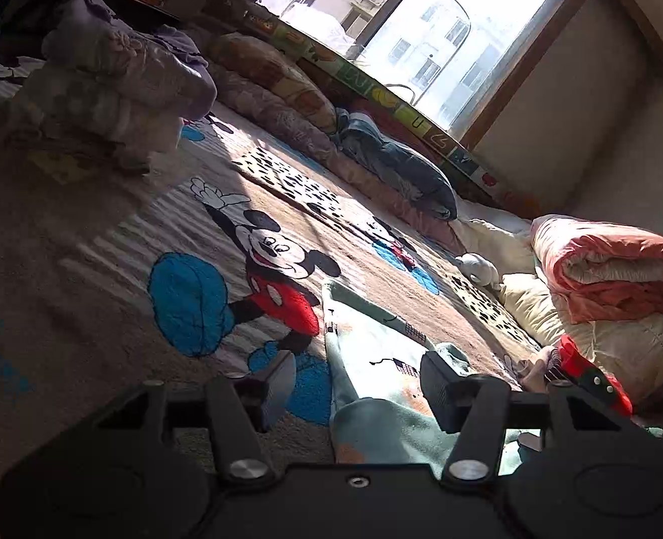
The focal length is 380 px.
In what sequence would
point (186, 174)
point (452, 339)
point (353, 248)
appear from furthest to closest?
point (353, 248) > point (452, 339) > point (186, 174)

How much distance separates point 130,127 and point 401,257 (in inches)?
24.60

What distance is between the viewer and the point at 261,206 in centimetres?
57.5

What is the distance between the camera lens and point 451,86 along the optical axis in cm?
169.7

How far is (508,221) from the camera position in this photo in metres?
1.580

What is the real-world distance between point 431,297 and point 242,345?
49.8cm

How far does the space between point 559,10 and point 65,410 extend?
2.404 m

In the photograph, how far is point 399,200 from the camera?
1.345 m

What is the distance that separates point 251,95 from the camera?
3.879 feet

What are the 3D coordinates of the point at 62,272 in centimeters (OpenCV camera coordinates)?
(-19.1, 0.1, 21.4)

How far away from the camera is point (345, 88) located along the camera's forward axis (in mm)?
1578

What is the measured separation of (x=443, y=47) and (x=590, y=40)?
0.943m

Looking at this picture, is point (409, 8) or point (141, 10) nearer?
point (141, 10)

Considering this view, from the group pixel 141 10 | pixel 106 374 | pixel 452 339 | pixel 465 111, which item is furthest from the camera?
pixel 465 111

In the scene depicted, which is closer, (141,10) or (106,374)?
(106,374)

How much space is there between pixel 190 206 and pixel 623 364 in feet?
3.506

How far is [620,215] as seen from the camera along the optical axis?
147.4 cm

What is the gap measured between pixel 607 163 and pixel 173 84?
223.9cm

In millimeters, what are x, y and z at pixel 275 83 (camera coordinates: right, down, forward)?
(-216, -680, 1246)

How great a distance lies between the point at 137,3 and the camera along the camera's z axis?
105.6cm

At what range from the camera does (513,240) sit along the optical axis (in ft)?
4.468

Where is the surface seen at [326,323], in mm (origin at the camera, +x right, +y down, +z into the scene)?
(-5, 54, 376)

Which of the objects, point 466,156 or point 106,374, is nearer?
point 106,374
